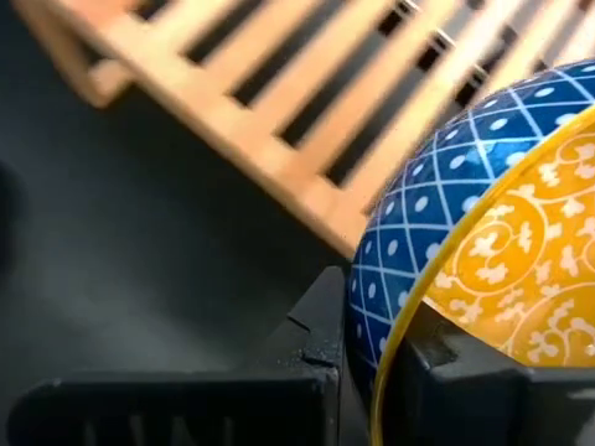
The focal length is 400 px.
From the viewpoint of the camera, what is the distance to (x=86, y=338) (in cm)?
30.4

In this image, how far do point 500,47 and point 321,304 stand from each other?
0.675 feet

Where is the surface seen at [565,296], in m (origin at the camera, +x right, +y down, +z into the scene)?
(0.093, 0.025, 0.132)

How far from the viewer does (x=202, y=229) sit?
13.07 inches

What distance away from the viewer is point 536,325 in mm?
134

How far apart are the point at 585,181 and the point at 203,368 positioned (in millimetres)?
286

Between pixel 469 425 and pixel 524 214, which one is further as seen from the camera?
pixel 524 214

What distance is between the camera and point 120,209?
322mm

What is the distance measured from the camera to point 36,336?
298 millimetres

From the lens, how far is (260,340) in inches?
12.94

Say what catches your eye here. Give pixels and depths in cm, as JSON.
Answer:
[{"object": "yellow bowl", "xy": [549, 236], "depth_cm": 12.5}]

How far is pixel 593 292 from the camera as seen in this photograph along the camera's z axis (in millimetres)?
130

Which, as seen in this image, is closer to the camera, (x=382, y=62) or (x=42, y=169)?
(x=382, y=62)

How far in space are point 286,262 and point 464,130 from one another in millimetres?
271

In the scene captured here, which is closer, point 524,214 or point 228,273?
point 524,214

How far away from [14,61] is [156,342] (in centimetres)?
24.3

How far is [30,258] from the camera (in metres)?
0.30

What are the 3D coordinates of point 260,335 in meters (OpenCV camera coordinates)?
(-0.029, 0.091, 0.329)
